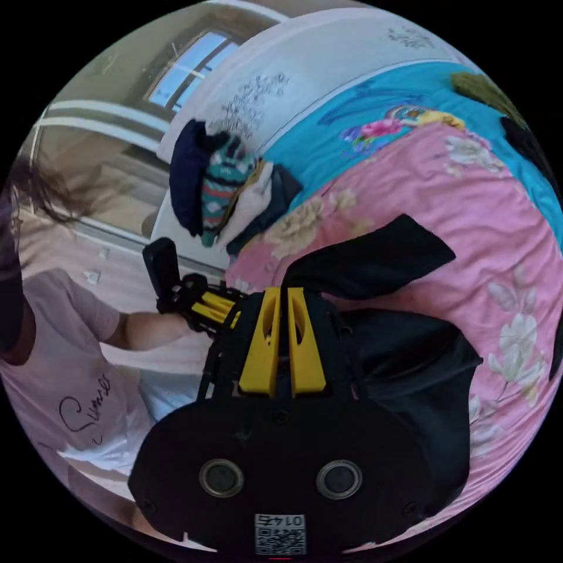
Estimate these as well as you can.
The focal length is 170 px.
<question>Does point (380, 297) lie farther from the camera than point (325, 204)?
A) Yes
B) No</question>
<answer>B</answer>
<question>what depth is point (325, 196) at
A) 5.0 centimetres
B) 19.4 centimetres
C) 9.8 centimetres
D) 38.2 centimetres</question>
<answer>D</answer>
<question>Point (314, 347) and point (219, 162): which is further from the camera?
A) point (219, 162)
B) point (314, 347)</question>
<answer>A</answer>
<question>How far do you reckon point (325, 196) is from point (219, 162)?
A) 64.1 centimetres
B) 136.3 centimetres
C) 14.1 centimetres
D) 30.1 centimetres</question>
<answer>D</answer>
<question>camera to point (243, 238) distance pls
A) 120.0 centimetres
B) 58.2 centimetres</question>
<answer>B</answer>
